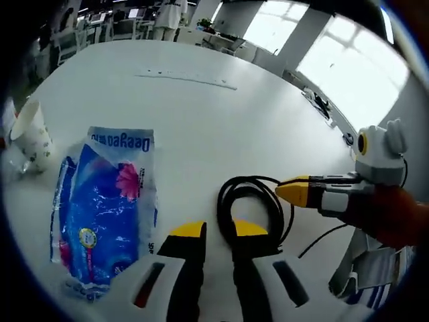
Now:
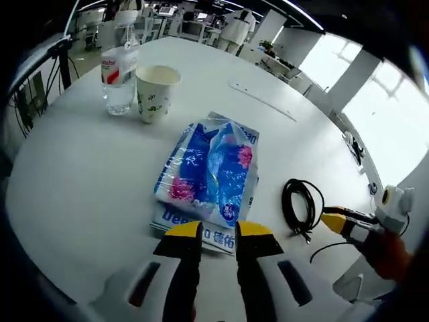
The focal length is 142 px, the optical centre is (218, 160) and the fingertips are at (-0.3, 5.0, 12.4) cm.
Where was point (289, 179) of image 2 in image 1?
[228, 180]
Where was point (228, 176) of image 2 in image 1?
[109, 221]
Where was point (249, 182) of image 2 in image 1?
[145, 217]
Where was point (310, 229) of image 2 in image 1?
[281, 243]
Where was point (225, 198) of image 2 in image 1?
[112, 256]
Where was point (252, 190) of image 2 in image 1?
[150, 231]
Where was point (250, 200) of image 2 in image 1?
[150, 247]
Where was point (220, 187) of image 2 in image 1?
[99, 246]
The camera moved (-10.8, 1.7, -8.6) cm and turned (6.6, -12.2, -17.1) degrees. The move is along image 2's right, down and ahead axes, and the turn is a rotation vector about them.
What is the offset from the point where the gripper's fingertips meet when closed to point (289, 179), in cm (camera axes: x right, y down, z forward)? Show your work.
Same point in image 1: (228, 180)
Lens distortion: too large to triangulate
Estimated depth ≈ 25.8 cm
Right of the camera ≈ 14.2 cm
Down from the camera ≈ 3.9 cm
Offset = (right, down, depth) - fingertips = (14.2, 3.9, 25.8) - (-0.3, 5.0, 12.4) = (14.5, -1.1, 13.4) cm
Between the fingers? no
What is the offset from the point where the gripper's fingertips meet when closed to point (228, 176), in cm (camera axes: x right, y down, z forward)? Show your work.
Same point in image 1: (109, 221)
Lens distortion: too large to triangulate
Estimated depth ≈ 19.4 cm
Right of the camera = (x - centre x) × depth / focal length = (228 - 218) × 19.4 / 142 = 1.4 cm
Down from the camera = (y - centre y) × depth / focal length = (176 - 160) × 19.4 / 142 = 2.2 cm
Offset = (right, down, depth) - fingertips = (1.4, 2.2, 19.4) - (-0.3, 5.0, 12.4) = (1.7, -2.8, 7.0) cm
Between the fingers? no
